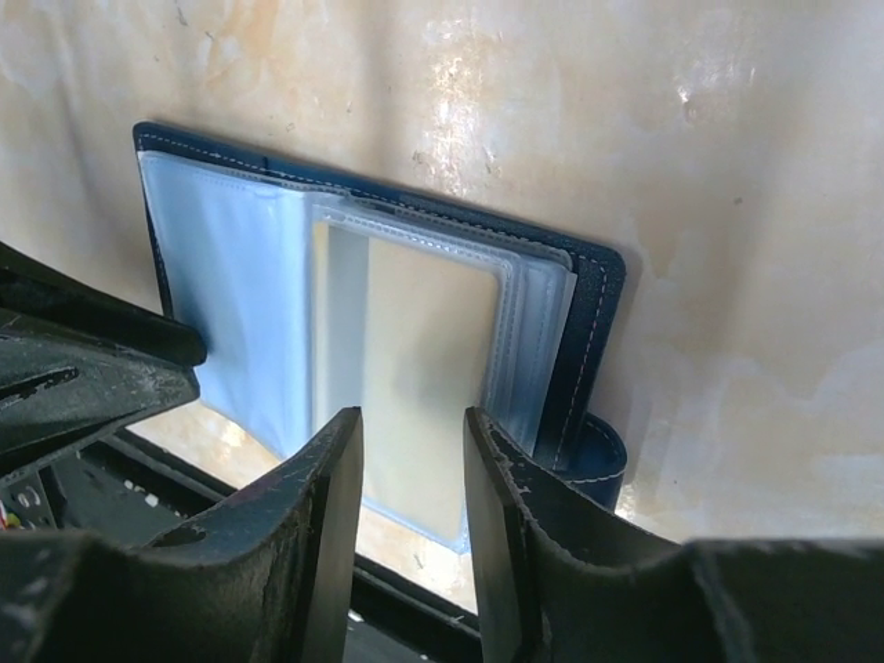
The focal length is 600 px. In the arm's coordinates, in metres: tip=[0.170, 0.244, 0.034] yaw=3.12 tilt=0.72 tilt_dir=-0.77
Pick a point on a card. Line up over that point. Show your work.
Card: at (408, 332)
Going straight down, the gripper lands at: (439, 396)
Error right in the picture ≈ -0.009 m
Error up in the picture ≈ 0.017 m
Picture right, in the arm's axes = (cos(yaw), sin(yaw)) = (cos(3.12), sin(3.12)) = (-1.000, 0.022)
Picture up, in the arm's axes = (-sin(yaw), cos(yaw)) = (-0.022, -1.000)
Move = error right × picture right + error up × picture up = -0.009 × (-1.000, 0.022) + 0.017 × (-0.022, -1.000) = (0.009, -0.017) m
New position = tip + move = (0.170, 0.244) + (0.009, -0.017) = (0.179, 0.227) m
Distance to move = √(0.009² + (-0.017)²) = 0.019 m
Lined up to begin with (within 0.02 m)? 0.019 < 0.02, so yes
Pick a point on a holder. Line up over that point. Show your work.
Holder: at (596, 299)
Going straight down, the gripper lands at: (439, 396)
Error right in the picture ≈ 0.037 m
Error up in the picture ≈ 0.034 m
Picture right, in the arm's axes = (cos(yaw), sin(yaw)) = (cos(3.12), sin(3.12)) = (-1.000, 0.022)
Picture up, in the arm's axes = (-sin(yaw), cos(yaw)) = (-0.022, -1.000)
Move = error right × picture right + error up × picture up = 0.037 × (-1.000, 0.022) + 0.034 × (-0.022, -1.000) = (-0.038, -0.033) m
New position = tip + move = (0.170, 0.244) + (-0.038, -0.033) = (0.132, 0.211) m
Distance to move = √((-0.038)² + (-0.033)²) = 0.050 m
Lined up to begin with (within 0.02 m)? 0.050 ≥ 0.02, so no
